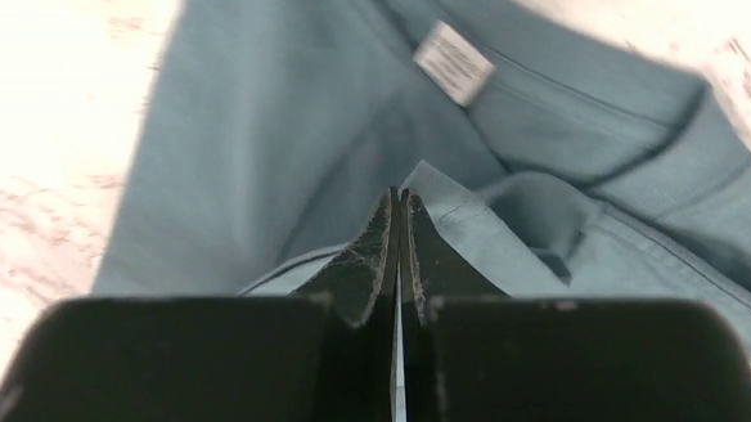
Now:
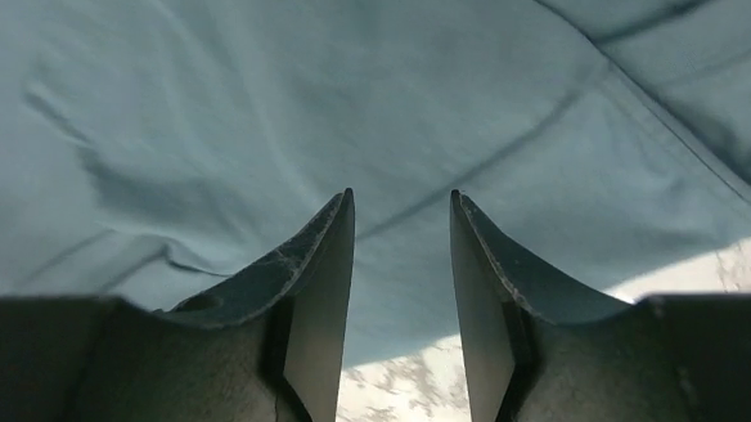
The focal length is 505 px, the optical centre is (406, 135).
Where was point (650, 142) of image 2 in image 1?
[660, 267]
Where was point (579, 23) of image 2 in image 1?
[568, 175]
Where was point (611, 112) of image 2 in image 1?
[618, 245]
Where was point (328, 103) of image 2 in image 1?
hidden
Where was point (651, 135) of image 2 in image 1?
[659, 262]
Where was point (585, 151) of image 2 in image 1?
[607, 277]
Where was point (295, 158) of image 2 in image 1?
hidden
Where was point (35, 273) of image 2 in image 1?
hidden
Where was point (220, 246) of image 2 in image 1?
hidden
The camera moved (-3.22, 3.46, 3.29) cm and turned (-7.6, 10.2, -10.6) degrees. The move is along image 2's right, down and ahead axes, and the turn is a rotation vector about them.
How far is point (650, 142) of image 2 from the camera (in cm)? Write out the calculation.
Same point in image 1: (660, 267)
Lens distortion: small
Without the rotation = (660, 267) rotated by (7.6, -10.2, 10.6) degrees = (531, 224)
Parallax in x = 531 - 650 = -119 px
Pixels from centre = 531 - 406 = 125 px
Depth = (focal length · move right - pixels from centre · move ahead) / parallax = (505 · (-3.22) - 125 · 3.29) / (-119) = (-1626.1 - 411.25) / (-119) = -2037.35 / (-119) = 17.1 cm
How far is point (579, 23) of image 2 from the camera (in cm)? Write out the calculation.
Same point in image 1: (568, 175)
Lens distortion: small
Without the rotation = (568, 175) rotated by (7.6, -10.2, 10.6) degrees = (470, 128)
Parallax in x = 470 - 579 = -109 px
Pixels from centre = 470 - 406 = 64 px
Depth = (focal length · move right - pixels from centre · move ahead) / parallax = (505 · (-3.22) - 64 · 3.29) / (-109) = (-1626.1 - 210.56) / (-109) = -1836.66 / (-109) = 16.9 cm
